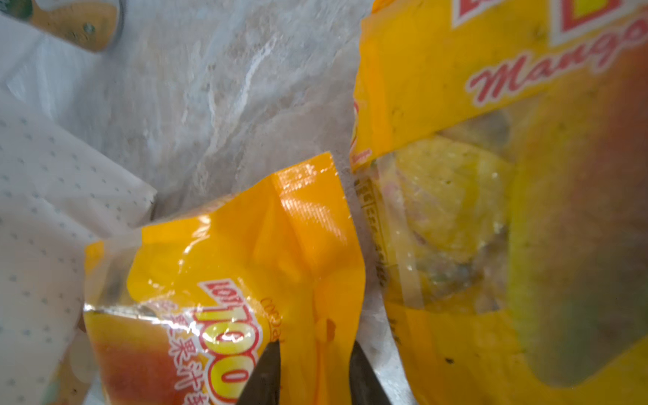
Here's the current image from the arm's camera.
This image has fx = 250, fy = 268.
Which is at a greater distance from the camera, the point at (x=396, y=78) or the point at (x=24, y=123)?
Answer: the point at (x=24, y=123)
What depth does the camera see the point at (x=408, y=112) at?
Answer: 81 millimetres
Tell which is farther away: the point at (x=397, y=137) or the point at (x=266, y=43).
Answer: the point at (x=266, y=43)
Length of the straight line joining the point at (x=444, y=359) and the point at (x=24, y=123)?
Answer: 258 millimetres
